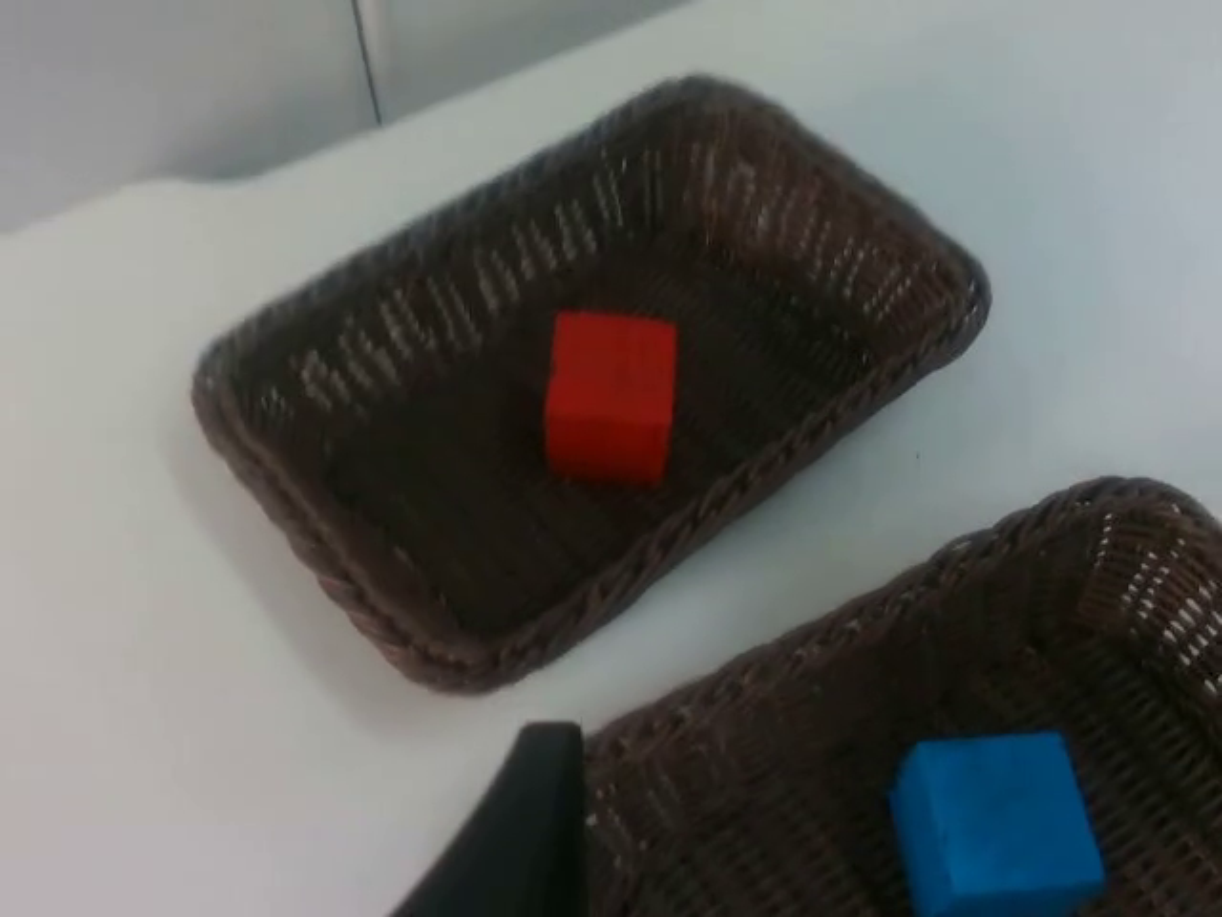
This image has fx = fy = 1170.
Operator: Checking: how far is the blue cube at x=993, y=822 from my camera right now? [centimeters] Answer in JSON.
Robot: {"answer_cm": 37}
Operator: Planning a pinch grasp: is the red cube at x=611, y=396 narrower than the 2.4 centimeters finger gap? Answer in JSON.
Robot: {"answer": false}
